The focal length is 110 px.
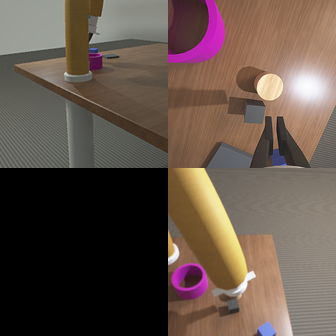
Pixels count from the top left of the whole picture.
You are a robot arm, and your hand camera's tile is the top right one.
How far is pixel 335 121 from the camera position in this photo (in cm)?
92.3

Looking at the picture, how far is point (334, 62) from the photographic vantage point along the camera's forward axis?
179mm

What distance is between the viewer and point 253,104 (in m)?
0.159

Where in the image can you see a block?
(254,111)

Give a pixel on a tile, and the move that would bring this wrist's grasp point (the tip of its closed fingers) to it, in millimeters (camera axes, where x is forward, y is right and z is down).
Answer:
[230, 158], offset (68, -59, 78)

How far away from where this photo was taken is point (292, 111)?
0.620 ft

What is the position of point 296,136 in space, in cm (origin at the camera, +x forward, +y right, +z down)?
(19.8, 8.4, 9.7)

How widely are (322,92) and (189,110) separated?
0.729 feet

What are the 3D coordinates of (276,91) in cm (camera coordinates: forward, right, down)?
(14.9, 3.5, 1.1)

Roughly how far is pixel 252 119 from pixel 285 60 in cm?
10.4

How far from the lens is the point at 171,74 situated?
0.165 meters

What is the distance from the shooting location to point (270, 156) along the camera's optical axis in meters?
0.201

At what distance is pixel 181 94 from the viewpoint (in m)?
0.170

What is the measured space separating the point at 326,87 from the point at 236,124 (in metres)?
0.170

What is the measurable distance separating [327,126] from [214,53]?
113.8 centimetres

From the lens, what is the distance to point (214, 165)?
0.184 metres

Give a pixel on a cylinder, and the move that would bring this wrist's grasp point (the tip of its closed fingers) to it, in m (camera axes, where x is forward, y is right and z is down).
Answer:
(268,86), offset (0.029, -0.001, -0.039)

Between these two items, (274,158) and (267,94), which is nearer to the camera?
(267,94)

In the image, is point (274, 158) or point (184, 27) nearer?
point (184, 27)
